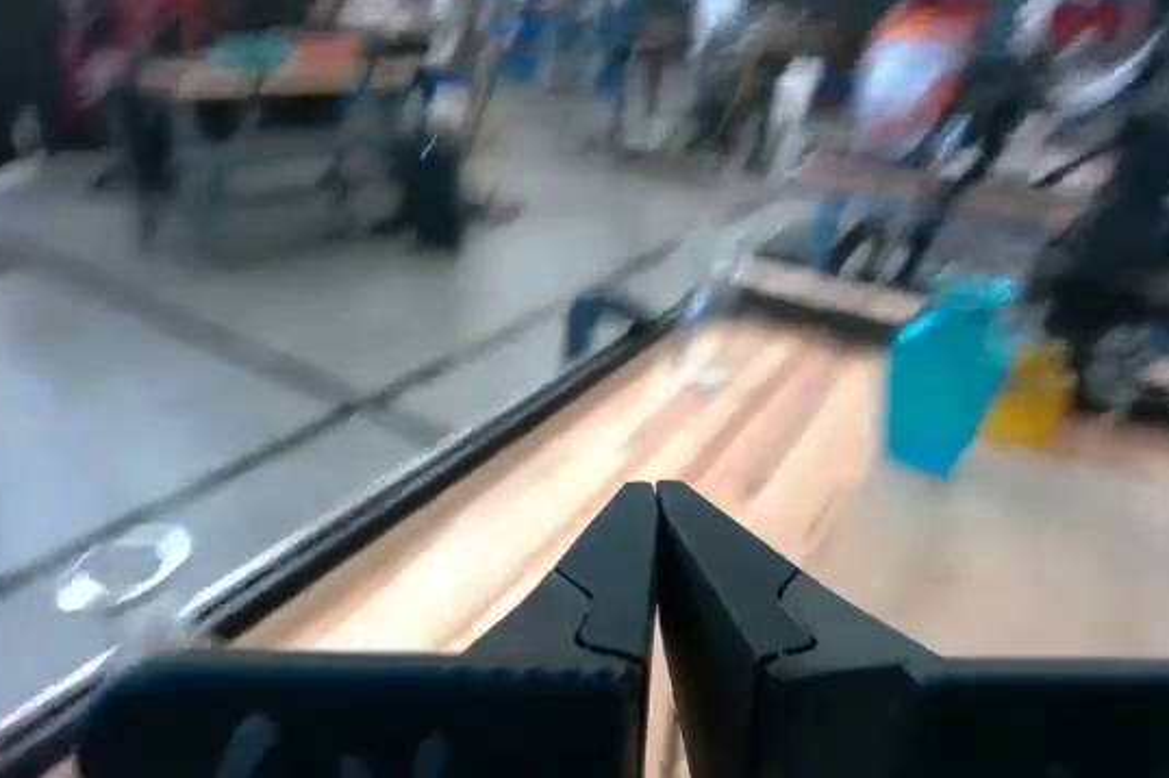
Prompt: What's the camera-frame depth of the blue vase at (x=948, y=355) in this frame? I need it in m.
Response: That's 0.432 meters.

